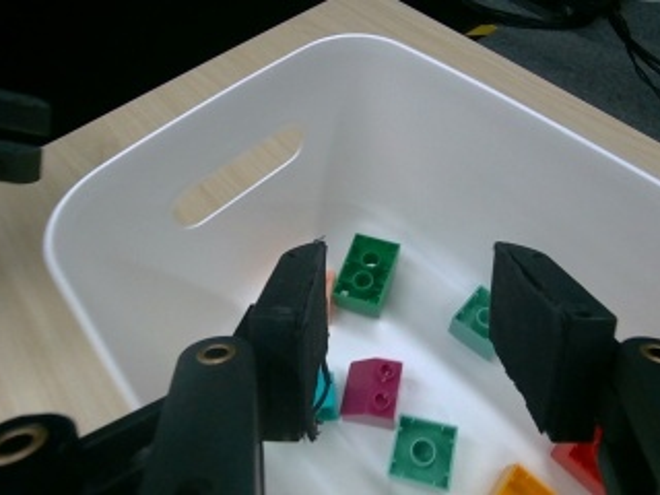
**If you spun the picture half a turn, which of the magenta brick at (370, 401) or the block at (366, 273) would sit lower in the frame?**
the block

**Left or right: which direction should I push the white bin at (430, 168) to close its gap with the photo's centre line?**
left

**If this image loads line by line from the top down, which of the block at (366, 273) or the magenta brick at (370, 401) appears on screen first?**
the block

